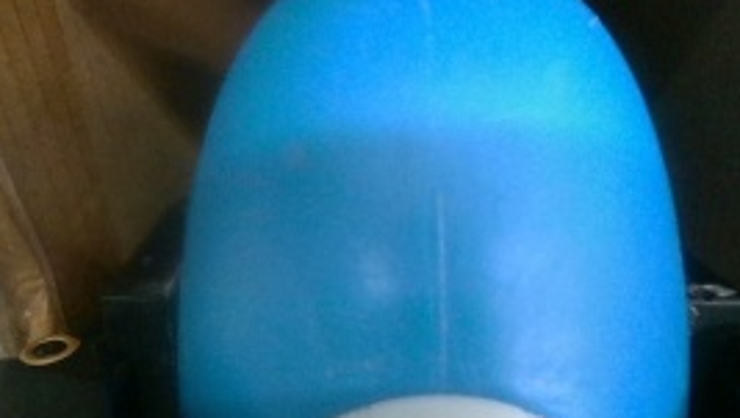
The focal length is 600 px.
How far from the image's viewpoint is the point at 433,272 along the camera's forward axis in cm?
6.0

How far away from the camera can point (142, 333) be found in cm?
7.3

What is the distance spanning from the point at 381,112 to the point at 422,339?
0.078 ft

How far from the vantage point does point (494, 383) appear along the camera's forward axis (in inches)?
2.36

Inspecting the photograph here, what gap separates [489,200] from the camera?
0.062 meters

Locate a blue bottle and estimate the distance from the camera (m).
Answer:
(428, 244), 0.061 m

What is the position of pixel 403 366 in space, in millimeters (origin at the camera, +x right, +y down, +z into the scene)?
(3, 16, 60)

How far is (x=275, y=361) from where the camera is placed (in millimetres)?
63

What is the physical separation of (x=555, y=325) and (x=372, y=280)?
0.019 metres

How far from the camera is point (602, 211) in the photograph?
0.065 meters

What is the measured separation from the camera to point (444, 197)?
61 millimetres

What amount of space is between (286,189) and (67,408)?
0.033m

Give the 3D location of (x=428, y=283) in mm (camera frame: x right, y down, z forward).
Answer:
(6, 7, 60)

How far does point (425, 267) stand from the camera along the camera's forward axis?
0.199 ft
